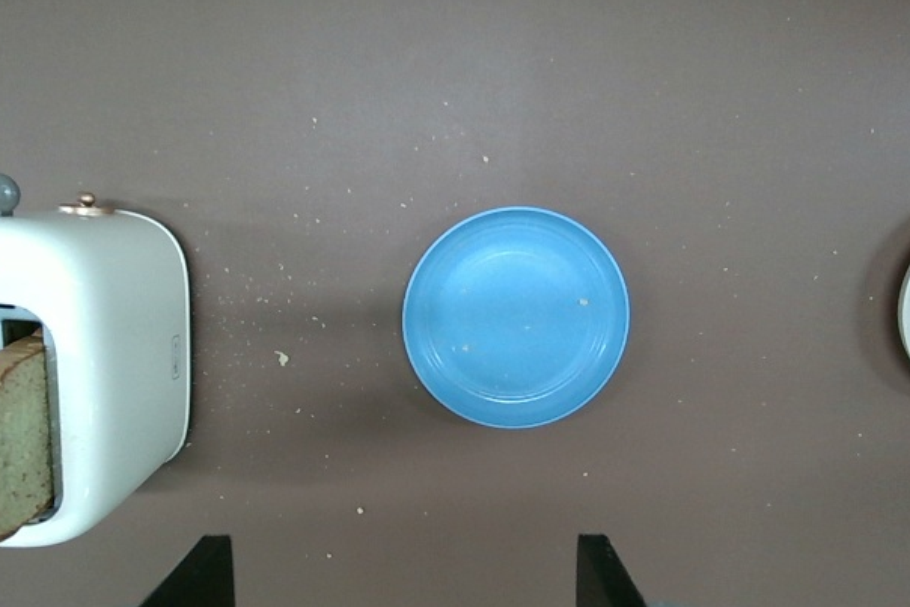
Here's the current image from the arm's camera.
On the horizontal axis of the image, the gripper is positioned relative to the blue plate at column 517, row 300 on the left.
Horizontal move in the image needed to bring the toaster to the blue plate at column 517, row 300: right.
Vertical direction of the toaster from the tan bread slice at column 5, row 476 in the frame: up
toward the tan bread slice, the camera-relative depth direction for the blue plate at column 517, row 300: closer
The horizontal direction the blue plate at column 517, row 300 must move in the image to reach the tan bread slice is left.
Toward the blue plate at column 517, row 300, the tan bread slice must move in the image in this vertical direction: up.
